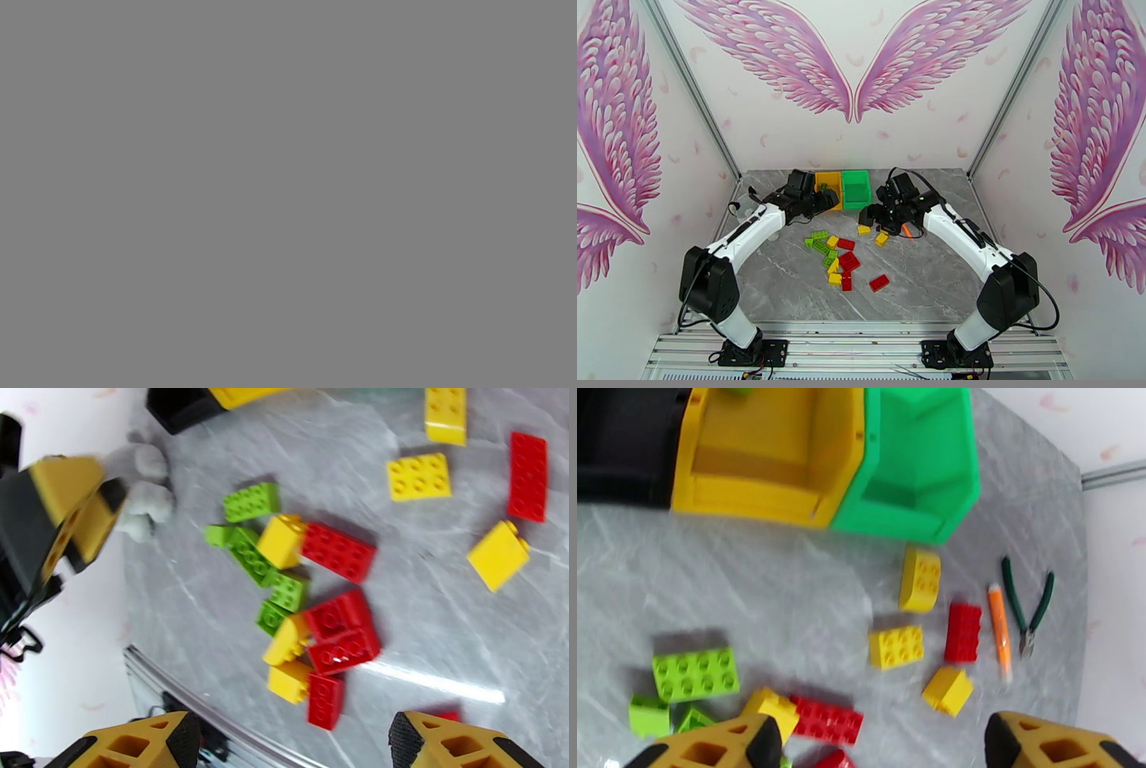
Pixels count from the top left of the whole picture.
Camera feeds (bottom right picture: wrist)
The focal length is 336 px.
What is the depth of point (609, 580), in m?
0.176
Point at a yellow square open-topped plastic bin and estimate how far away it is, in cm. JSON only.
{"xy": [767, 436], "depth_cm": 25.4}
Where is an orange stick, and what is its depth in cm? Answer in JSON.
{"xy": [999, 630], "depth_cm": 39.5}
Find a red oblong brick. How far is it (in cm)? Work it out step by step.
Pixel: (962, 631)
Endpoints: (960, 663), (967, 602)
Size in pixels = sqrt((967 - 960)^2 + (663 - 602)^2) = 61 px
True size ≈ 6.6 cm
Depth = focal length * true size / size in pixels = 336 * 6.6 / 61 = 36.4 cm
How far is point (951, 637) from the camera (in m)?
0.351
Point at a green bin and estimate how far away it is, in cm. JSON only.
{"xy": [917, 452], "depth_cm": 33.9}
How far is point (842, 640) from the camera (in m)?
0.284
